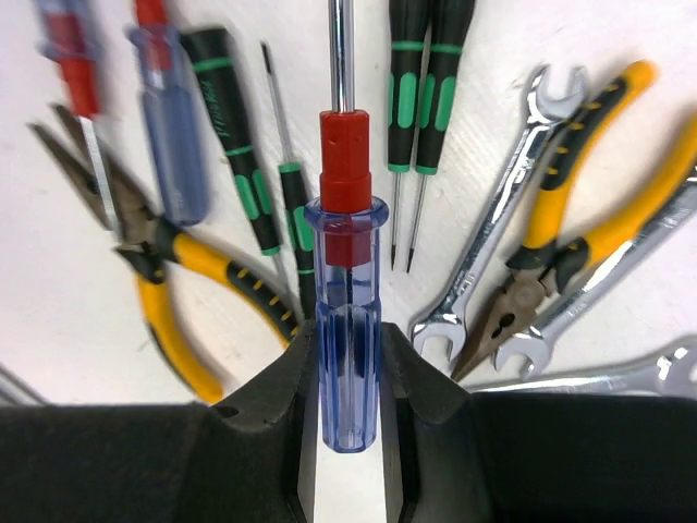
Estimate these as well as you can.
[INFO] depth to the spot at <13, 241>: 8.4 inches
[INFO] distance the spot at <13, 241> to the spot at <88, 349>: 2.7 inches
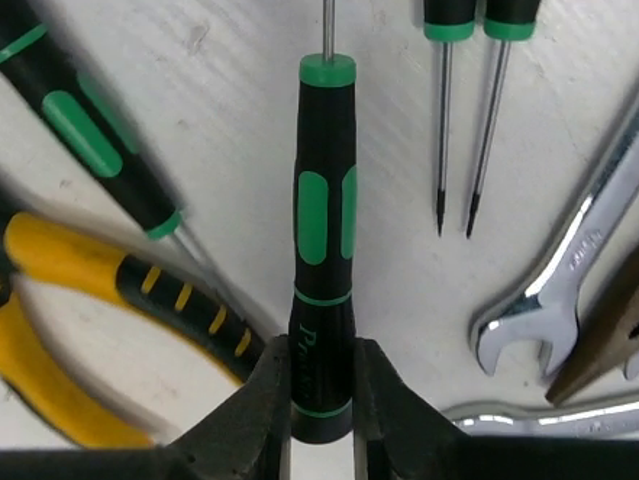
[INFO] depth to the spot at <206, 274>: 6.0 inches
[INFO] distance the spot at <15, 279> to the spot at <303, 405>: 3.3 inches
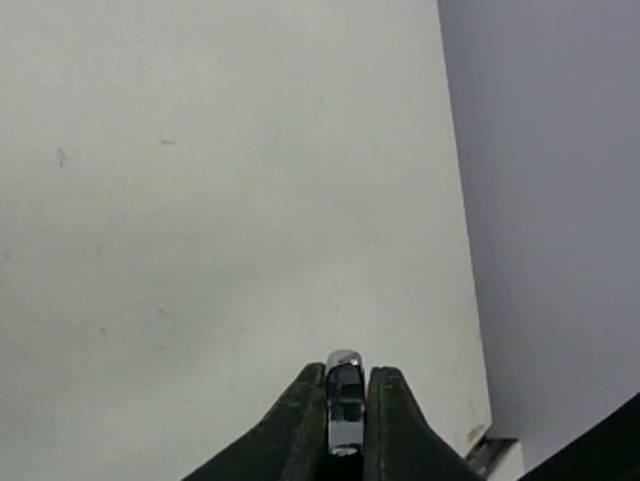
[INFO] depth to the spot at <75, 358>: 11.2 inches
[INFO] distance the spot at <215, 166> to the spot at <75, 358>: 5.0 inches
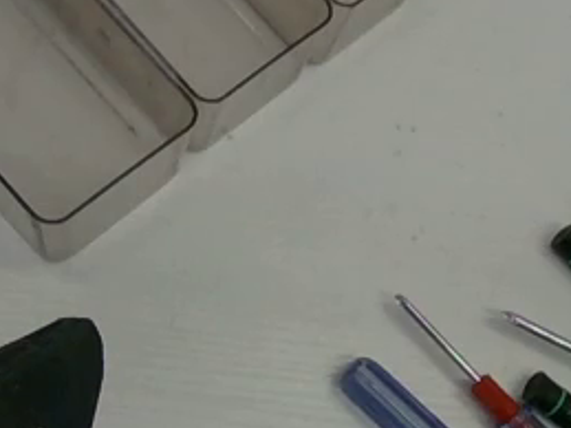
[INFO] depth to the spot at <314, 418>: 15.0 inches
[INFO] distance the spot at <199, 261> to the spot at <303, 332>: 2.2 inches
